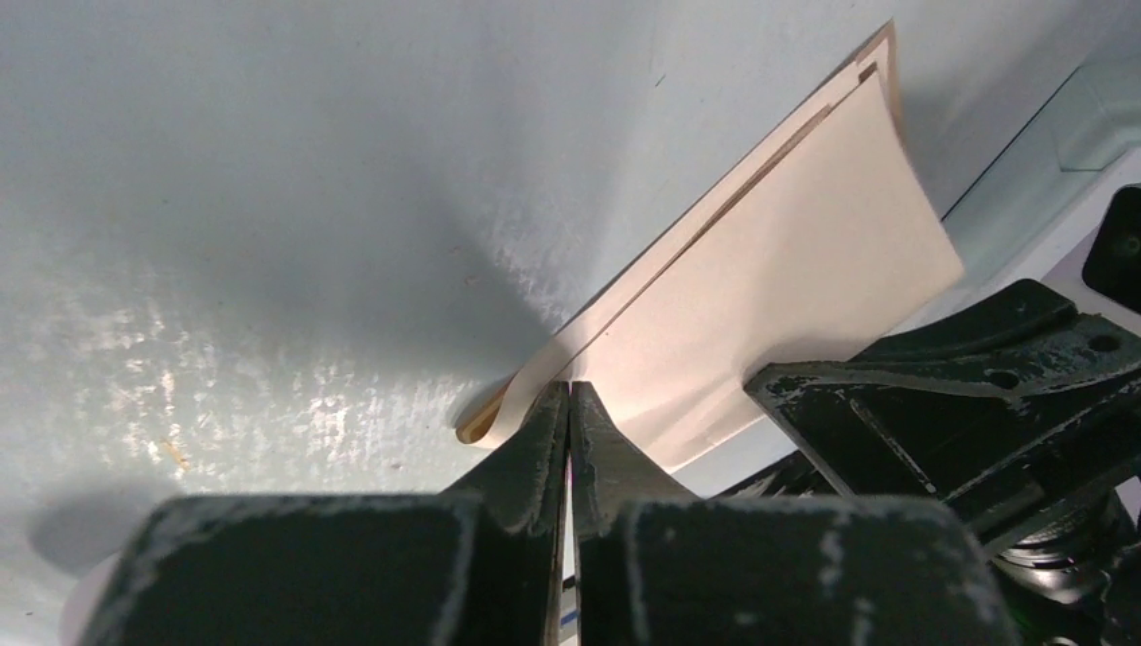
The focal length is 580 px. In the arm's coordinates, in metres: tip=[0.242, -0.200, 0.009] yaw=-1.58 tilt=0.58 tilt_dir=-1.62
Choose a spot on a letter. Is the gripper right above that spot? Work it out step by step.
Letter: at (793, 268)
Going straight down, the gripper lands at: (557, 383)
Gap right in the picture ~ 0.077 m
Gap up in the picture ~ 0.006 m
Picture right, in the arm's axes = (cos(yaw), sin(yaw)) = (cos(-1.58), sin(-1.58)) = (-0.009, -1.000)
Picture up, in the arm's axes = (-sin(yaw), cos(yaw)) = (1.000, -0.009)
Move = gap right * picture right + gap up * picture up = 0.077 * (-0.009, -1.000) + 0.006 * (1.000, -0.009) = (0.005, -0.077) m
Goal = tip + move = (0.242, -0.200) + (0.005, -0.077) = (0.247, -0.277) m
Distance to move = sqrt(0.005**2 + (-0.077)**2) = 0.077 m
Lined up (within 0.02 m)? 0.077 >= 0.02, so no
